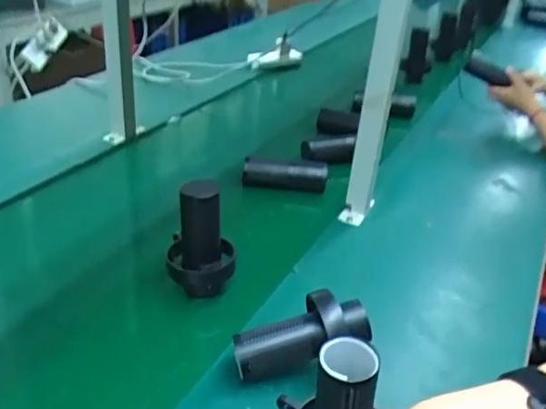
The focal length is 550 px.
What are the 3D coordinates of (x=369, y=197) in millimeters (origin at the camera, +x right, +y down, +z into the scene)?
(181, -14, 1023)

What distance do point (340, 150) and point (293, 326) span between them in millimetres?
715

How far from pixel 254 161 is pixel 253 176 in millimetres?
37

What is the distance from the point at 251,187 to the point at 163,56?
57.01 inches

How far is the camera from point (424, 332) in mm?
772

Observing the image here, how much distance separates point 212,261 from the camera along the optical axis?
0.791 m

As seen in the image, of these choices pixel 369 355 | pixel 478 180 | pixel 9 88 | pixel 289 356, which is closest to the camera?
pixel 369 355

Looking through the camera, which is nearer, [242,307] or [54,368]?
[54,368]

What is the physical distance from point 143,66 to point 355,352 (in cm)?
131.0

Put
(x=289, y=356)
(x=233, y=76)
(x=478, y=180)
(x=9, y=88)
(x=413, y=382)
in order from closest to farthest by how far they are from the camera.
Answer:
(x=289, y=356) → (x=413, y=382) → (x=478, y=180) → (x=233, y=76) → (x=9, y=88)

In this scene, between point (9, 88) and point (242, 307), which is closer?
point (242, 307)

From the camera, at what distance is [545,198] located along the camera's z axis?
1.191m

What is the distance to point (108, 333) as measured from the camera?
84.2 centimetres

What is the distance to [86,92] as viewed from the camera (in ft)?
4.584

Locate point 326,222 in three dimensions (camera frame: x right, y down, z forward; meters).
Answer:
(0.110, 0.037, 1.115)

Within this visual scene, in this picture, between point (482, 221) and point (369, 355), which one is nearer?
point (369, 355)

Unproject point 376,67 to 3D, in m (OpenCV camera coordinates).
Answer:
(0.175, -0.231, 0.924)

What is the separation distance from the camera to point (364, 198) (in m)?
1.019

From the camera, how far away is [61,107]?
1.372 meters

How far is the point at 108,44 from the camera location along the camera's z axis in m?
1.092

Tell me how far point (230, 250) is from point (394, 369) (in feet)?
0.914

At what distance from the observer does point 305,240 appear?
109.3cm

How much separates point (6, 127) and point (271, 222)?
0.765m
